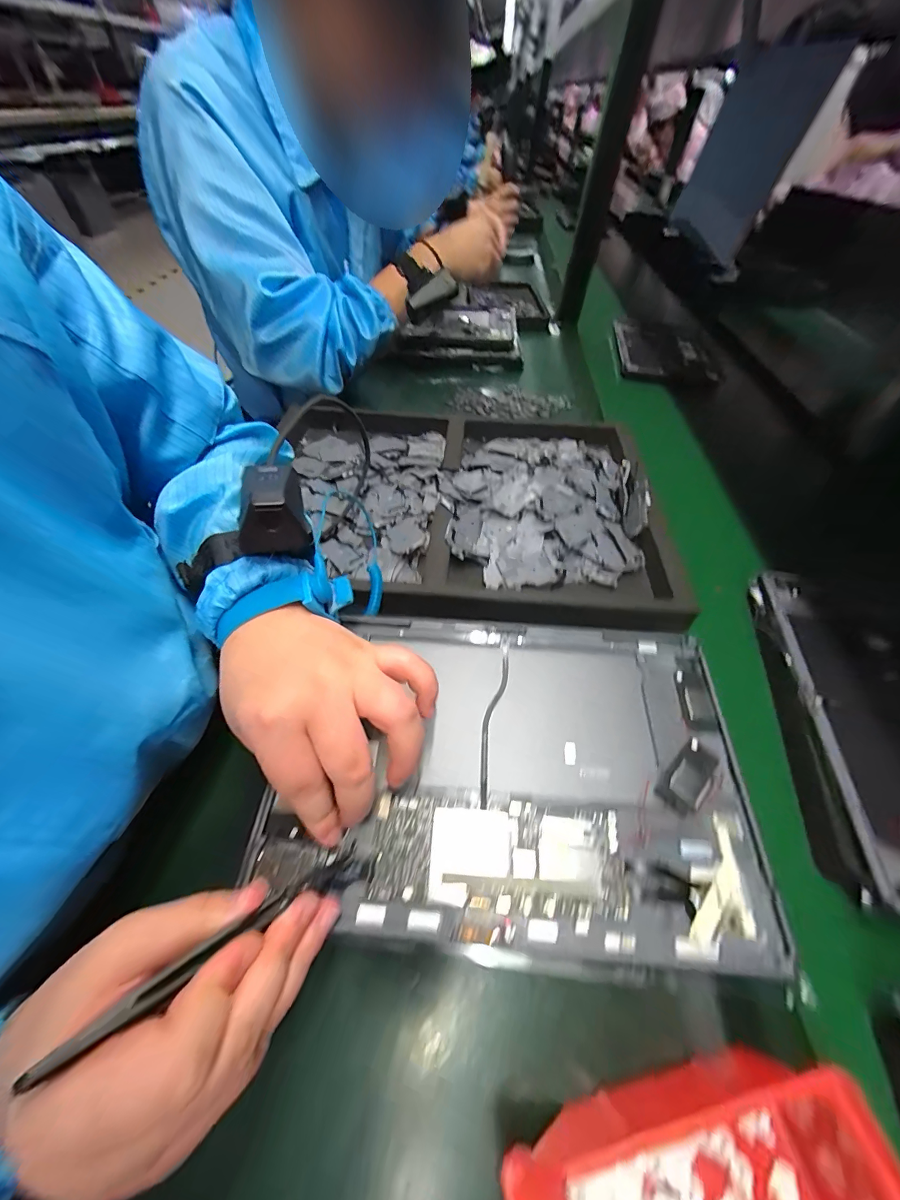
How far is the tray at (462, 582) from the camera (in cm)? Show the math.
Edge pixels: (290, 437), (695, 617)
True size ≈ 46.6 cm
Apparent size = √((695 - 290)² + (617 - 437)²) = 443 px
Focal length ≈ 400 px
Depth = focal length × true size / apparent size = 400 × 46.6 / 443 = 42.1 cm
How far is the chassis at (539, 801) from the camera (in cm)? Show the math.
Edge pixels: (336, 929), (789, 929)
True size ≈ 25.6 cm
Apparent size = 789 - 336 = 453 px
Depth = focal length × true size / apparent size = 400 × 25.6 / 453 = 22.6 cm
